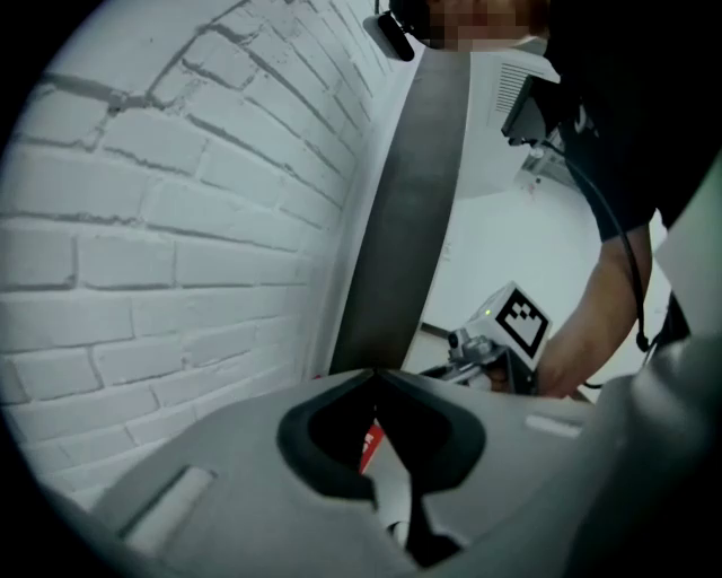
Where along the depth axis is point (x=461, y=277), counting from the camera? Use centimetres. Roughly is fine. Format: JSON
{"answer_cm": 280}
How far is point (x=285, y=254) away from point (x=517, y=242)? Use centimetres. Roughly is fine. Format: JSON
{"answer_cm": 369}
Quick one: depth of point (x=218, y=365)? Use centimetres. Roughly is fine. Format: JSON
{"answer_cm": 21}
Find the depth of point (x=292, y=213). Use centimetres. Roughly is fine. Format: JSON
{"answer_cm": 26}
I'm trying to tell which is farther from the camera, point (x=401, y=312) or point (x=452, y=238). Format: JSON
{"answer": "point (x=452, y=238)"}
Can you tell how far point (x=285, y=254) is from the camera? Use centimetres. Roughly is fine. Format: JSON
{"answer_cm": 28}
